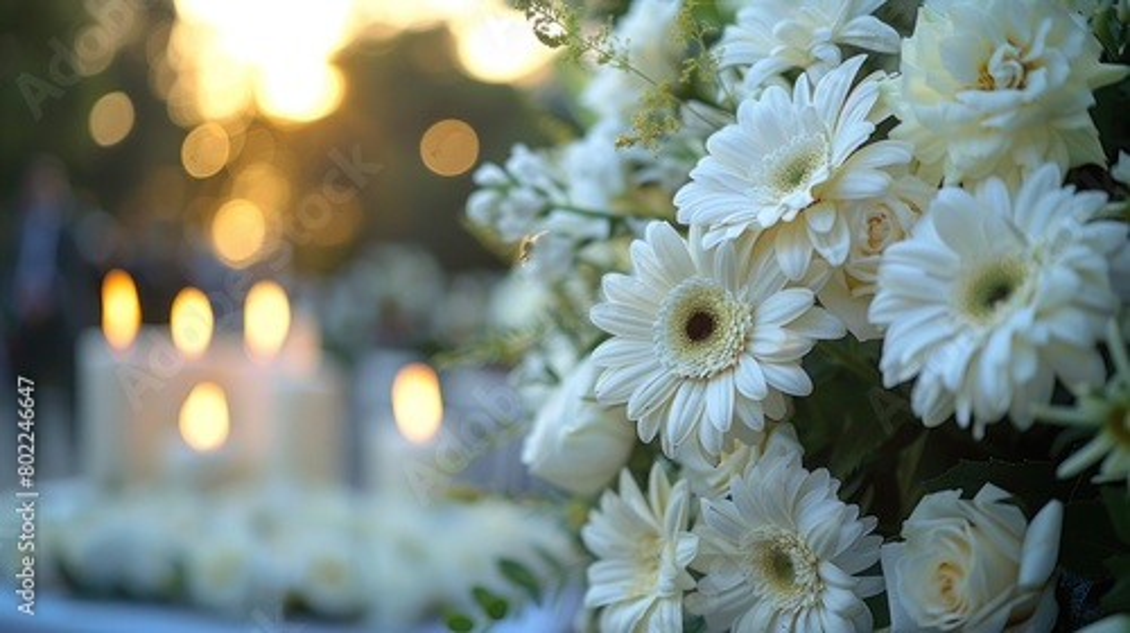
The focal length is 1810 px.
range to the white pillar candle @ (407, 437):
125.4 cm
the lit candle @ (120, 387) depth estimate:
132.9 cm
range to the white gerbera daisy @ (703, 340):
69.7 cm
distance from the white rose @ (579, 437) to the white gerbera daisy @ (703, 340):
10.4 cm
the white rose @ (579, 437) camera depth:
77.9 cm
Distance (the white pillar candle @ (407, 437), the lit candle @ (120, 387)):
23.2 cm
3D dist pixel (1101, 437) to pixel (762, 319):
13.5 cm
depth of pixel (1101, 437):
62.1 cm
